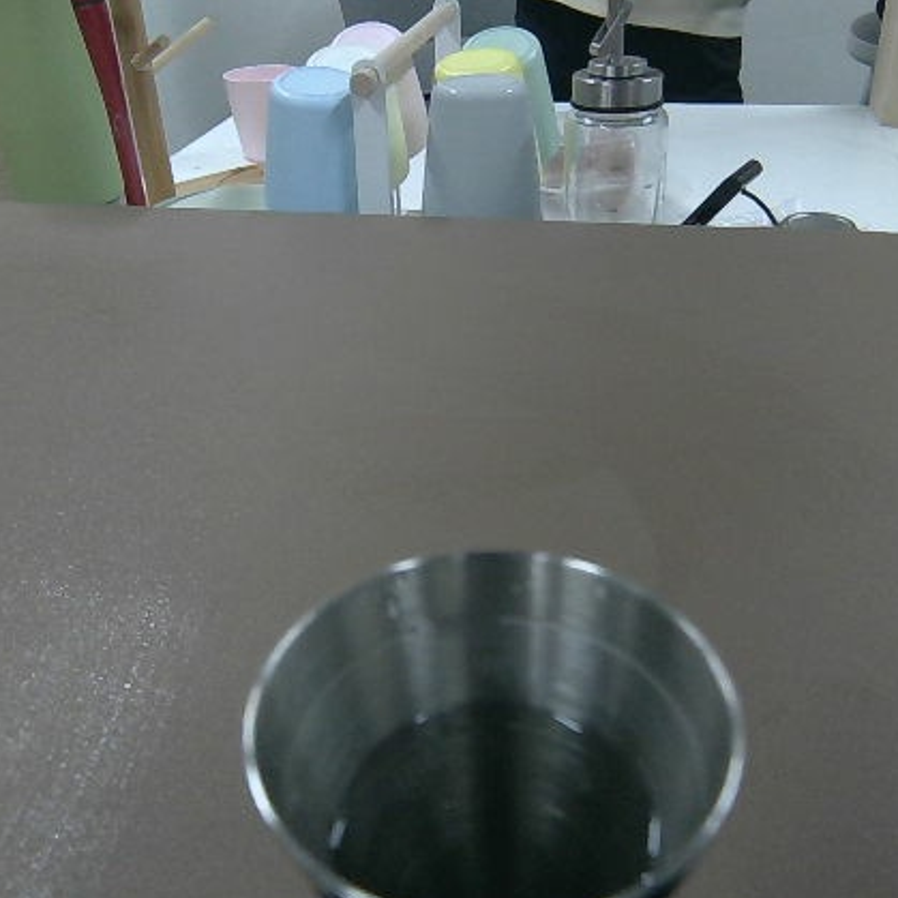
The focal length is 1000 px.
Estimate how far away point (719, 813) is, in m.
0.093
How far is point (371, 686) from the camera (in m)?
0.116
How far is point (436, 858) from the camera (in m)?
0.123
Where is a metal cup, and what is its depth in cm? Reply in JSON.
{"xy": [496, 736], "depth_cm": 12.2}
